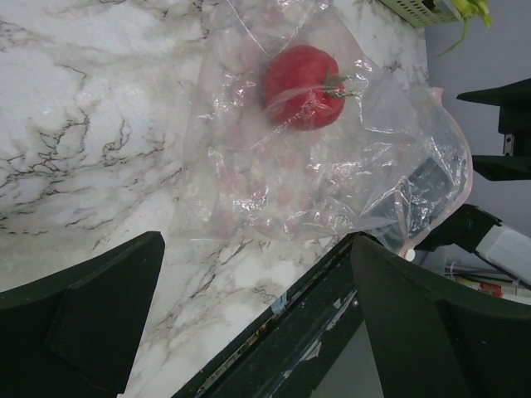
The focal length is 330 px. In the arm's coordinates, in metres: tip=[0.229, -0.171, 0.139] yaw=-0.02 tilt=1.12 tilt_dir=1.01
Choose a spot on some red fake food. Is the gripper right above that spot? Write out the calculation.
Red fake food: pixel (303, 90)
Spot straight below the gripper: (132, 229)
Error right in the image ≈ 0.122 m
Error up in the image ≈ 0.117 m
Image right, in the arm's axes = (cos(yaw), sin(yaw)) = (cos(-0.02), sin(-0.02)) = (1.000, -0.020)
Image up, in the arm's axes = (-sin(yaw), cos(yaw)) = (0.020, 1.000)
Move = error right · image right + error up · image up = 0.122 · (1.000, -0.020) + 0.117 · (0.020, 1.000) = (0.124, 0.115) m
Goal = tip + move = (0.229, -0.171) + (0.124, 0.115) = (0.353, -0.056) m
Distance to move = √(0.124² + 0.115²) = 0.169 m
Lined up (within 0.02 m)? 0.169 ≥ 0.02, so no
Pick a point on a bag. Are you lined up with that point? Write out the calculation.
Bag: pixel (375, 148)
Spot straight below the gripper: (132, 229)
Error right in the image ≈ 0.175 m
Error up in the image ≈ 0.069 m
Image right, in the arm's axes = (cos(yaw), sin(yaw)) = (cos(-0.02), sin(-0.02)) = (1.000, -0.020)
Image up, in the arm's axes = (-sin(yaw), cos(yaw)) = (0.020, 1.000)
Move = error right · image right + error up · image up = 0.175 · (1.000, -0.020) + 0.069 · (0.020, 1.000) = (0.176, 0.066) m
Goal = tip + move = (0.229, -0.171) + (0.176, 0.066) = (0.405, -0.105) m
Distance to move = √(0.176² + 0.066²) = 0.188 m
Lined up (within 0.02 m)? 0.188 ≥ 0.02, so no
